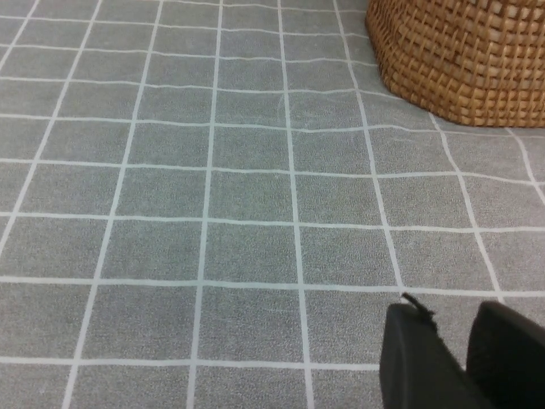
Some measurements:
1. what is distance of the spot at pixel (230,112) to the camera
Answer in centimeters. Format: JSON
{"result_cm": 33.0}
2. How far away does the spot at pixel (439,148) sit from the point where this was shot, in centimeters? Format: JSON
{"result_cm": 32.3}
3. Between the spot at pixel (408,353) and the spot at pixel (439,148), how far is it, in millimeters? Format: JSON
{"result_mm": 252}
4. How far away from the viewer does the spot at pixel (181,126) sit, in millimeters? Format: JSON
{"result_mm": 316}
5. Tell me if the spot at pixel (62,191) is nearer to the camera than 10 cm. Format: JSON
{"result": false}
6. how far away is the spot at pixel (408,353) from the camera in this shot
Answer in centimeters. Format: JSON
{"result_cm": 9.1}
